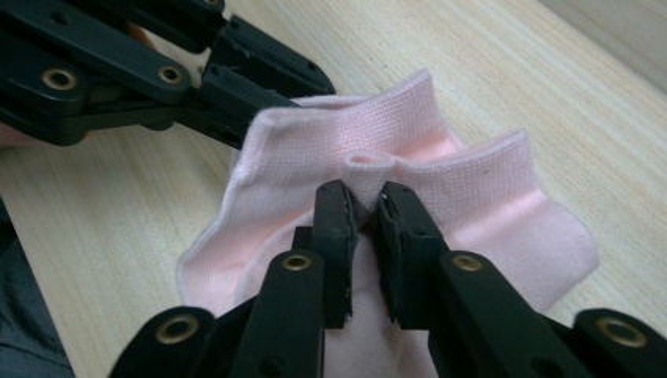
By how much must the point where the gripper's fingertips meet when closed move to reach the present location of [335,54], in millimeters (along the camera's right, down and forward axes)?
(-8, -62, 29)

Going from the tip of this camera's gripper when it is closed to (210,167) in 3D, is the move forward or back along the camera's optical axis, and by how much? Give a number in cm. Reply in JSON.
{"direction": "forward", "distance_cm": 1.9}

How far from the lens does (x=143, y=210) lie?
128 mm

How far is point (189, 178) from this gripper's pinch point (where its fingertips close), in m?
0.067

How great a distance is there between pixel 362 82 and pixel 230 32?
0.056m

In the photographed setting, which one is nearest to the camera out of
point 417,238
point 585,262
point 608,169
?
point 417,238

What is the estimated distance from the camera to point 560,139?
122 mm

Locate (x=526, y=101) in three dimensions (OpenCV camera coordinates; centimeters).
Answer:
(7.2, -3.3, 12.7)

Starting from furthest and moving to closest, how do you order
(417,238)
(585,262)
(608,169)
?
(608,169) > (585,262) > (417,238)

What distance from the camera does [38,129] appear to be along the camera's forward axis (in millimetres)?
81

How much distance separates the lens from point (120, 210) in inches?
5.09

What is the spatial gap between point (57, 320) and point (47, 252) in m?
0.026

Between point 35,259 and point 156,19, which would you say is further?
point 35,259

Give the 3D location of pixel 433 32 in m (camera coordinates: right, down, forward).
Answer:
(0.041, -0.064, 0.140)

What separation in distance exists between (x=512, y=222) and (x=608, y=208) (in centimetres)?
5.0

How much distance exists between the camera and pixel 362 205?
92 mm

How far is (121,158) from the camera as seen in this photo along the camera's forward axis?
136 millimetres

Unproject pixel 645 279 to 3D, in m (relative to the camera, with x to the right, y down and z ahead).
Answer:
(0.097, 0.028, 0.106)

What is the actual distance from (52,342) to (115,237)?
0.099m

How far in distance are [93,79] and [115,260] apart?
0.237ft

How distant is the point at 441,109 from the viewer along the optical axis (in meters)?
0.130

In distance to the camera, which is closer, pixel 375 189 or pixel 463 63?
pixel 375 189

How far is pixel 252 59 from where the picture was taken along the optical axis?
103 mm

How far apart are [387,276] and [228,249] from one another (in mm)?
43

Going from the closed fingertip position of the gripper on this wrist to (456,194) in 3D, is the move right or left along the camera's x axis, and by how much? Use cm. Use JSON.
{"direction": "right", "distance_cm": 2.3}

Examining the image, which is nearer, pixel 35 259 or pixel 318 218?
pixel 318 218

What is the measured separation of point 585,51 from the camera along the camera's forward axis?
5.16 inches
